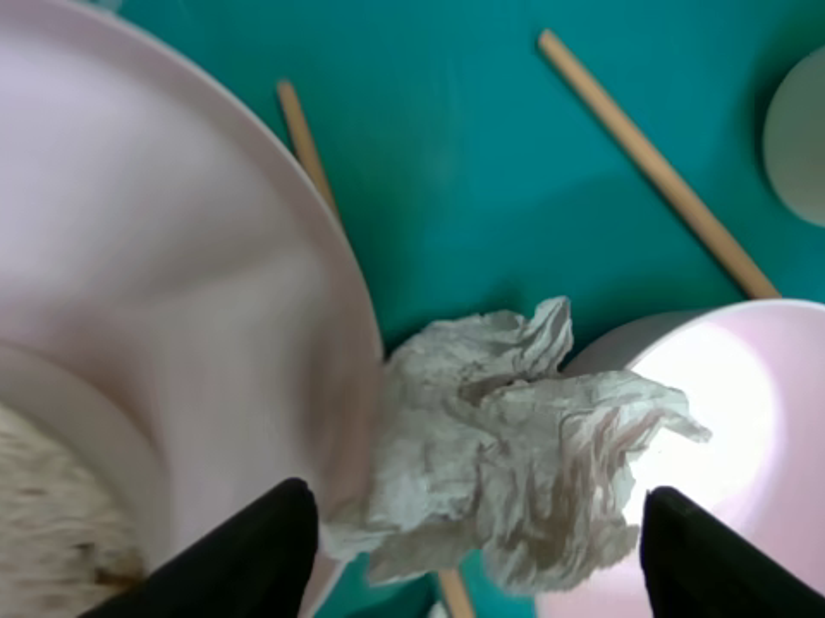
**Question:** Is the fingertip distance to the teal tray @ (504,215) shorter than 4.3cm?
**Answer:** no

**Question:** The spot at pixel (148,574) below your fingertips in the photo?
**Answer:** yes

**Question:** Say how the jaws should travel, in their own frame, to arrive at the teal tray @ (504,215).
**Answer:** right 0.7cm, up 2.5cm, forward 8.9cm

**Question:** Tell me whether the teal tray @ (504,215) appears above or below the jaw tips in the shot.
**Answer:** above

